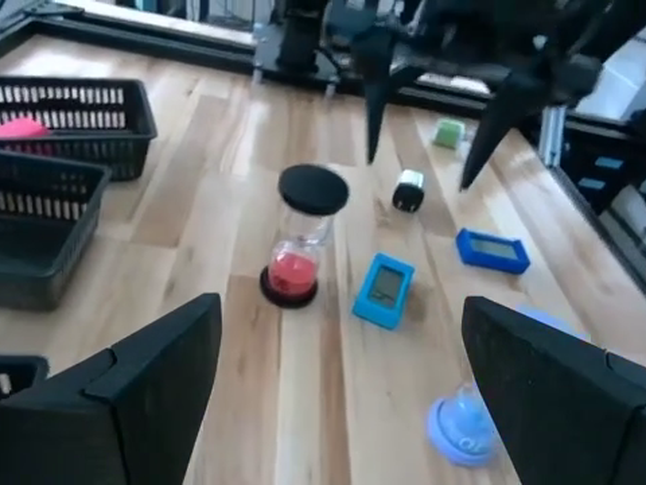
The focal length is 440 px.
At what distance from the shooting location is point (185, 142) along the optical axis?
469mm

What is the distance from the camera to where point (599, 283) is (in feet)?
1.467

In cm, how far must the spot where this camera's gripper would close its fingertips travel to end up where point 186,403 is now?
4.3

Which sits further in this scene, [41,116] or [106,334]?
[41,116]

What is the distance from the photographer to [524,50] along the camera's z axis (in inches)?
11.45

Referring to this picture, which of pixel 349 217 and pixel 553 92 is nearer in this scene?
pixel 553 92

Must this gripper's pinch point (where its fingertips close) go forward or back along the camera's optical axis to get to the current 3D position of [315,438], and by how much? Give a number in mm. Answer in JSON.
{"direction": "forward", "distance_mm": 152}

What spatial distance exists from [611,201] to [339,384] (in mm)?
734

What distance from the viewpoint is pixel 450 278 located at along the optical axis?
1.310 ft

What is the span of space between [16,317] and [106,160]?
155 mm

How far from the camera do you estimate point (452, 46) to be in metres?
0.295

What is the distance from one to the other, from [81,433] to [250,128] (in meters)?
0.503

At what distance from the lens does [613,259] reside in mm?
486

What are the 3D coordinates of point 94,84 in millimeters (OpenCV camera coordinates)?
(-224, -155, 416)

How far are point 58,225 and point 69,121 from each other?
0.146 meters

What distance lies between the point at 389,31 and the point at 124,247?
25.2 centimetres

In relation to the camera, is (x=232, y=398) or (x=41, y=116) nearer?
(x=232, y=398)

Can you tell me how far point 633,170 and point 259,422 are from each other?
78.8 cm

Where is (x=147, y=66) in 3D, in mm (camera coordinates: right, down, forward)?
(-242, -242, 590)

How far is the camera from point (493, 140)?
30.5 centimetres

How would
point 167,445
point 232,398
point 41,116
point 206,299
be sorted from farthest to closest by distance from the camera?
point 41,116, point 232,398, point 206,299, point 167,445

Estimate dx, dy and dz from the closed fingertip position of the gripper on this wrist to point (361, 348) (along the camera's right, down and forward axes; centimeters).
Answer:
(2.3, 5.7, 21.0)

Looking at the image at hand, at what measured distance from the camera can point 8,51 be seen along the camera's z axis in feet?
1.749

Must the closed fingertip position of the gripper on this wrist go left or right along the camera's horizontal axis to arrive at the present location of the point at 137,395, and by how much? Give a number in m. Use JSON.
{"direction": "left", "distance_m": 0.032}

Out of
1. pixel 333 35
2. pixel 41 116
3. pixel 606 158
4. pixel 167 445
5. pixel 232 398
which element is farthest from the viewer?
pixel 606 158

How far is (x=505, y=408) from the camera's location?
9.0cm

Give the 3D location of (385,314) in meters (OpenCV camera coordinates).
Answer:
(0.047, 0.055, 0.333)
